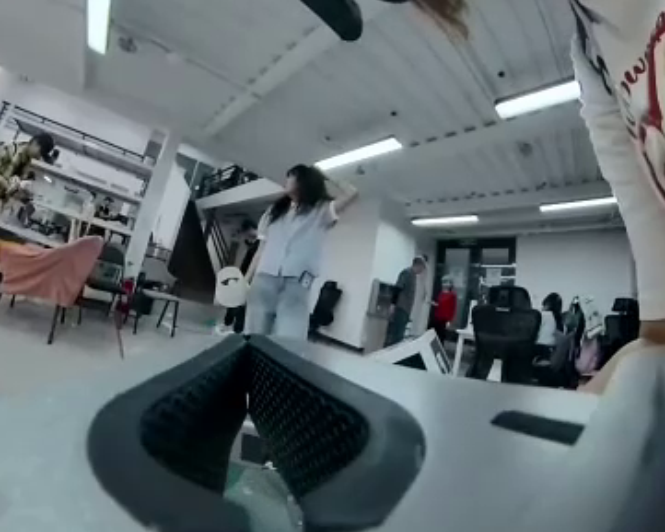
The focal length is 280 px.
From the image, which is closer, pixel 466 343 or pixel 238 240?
pixel 466 343

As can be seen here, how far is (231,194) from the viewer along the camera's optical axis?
6.079 m

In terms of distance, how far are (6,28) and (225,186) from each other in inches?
212.79

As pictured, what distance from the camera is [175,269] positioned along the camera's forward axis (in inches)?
237.12

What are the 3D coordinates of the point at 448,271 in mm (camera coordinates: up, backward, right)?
(-180, -6644, 2663)

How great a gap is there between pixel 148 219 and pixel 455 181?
458.9 centimetres

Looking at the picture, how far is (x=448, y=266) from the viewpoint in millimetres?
6656

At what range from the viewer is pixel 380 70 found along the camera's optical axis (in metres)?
2.259

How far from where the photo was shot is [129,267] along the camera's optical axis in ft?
9.244

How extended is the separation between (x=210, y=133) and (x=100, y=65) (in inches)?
72.40

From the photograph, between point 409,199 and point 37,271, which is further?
point 409,199

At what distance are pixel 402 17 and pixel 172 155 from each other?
10.875 feet

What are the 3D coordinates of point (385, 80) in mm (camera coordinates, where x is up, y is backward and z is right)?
(1737, -2377, 617)

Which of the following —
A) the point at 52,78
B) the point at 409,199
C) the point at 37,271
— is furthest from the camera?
the point at 409,199

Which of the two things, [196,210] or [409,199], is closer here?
[409,199]

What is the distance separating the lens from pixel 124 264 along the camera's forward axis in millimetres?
2596

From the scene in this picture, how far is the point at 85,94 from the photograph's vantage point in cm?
233.5

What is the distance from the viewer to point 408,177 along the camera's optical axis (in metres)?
4.438

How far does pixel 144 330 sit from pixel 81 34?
3.453m

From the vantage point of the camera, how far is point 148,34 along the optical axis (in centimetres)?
167.7

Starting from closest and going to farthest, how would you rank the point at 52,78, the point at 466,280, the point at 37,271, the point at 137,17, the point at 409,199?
the point at 37,271 → the point at 137,17 → the point at 52,78 → the point at 409,199 → the point at 466,280

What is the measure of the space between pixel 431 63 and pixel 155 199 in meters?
3.473

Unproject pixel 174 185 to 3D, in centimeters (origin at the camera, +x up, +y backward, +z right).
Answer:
(181.2, -551.5, -362.7)
